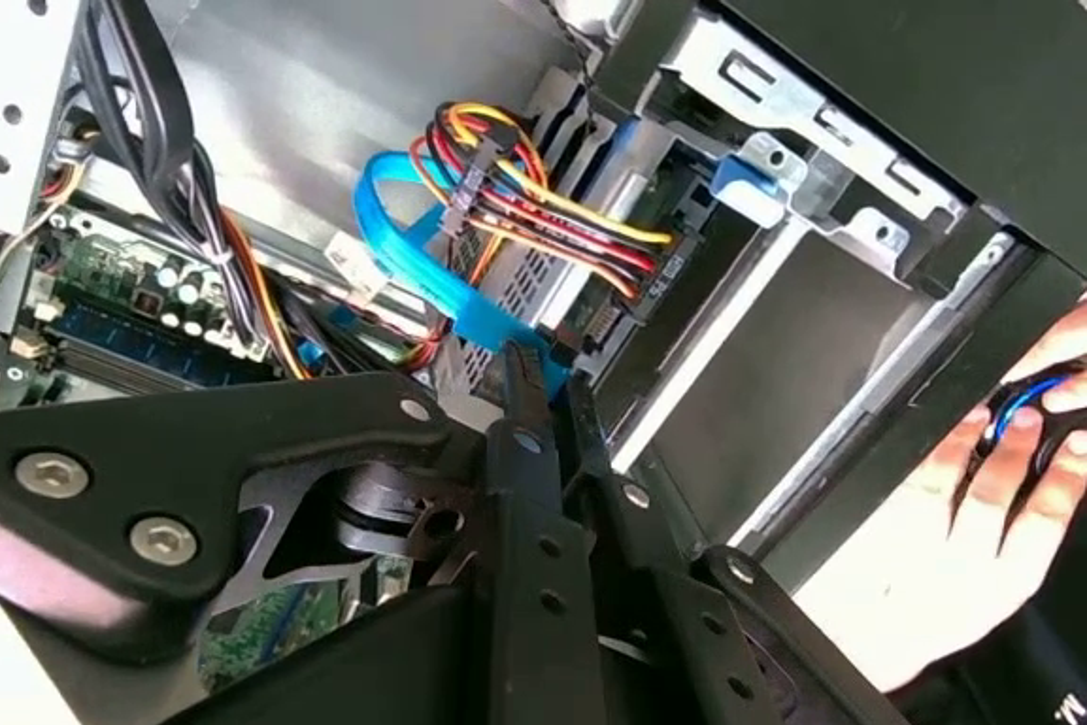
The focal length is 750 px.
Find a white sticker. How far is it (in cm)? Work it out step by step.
Location: (346, 253)
Edge pixels: (334, 238), (380, 292)
Span in pixels = √((380 - 334)² + (292 - 238)²) = 71 px
Real span ≈ 2.5 cm
Depth = focal length · real span / span in pixels = 750 · 2.5 / 71 = 26.4 cm
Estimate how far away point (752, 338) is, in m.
0.27
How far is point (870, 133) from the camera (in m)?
0.15
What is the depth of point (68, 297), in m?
0.30
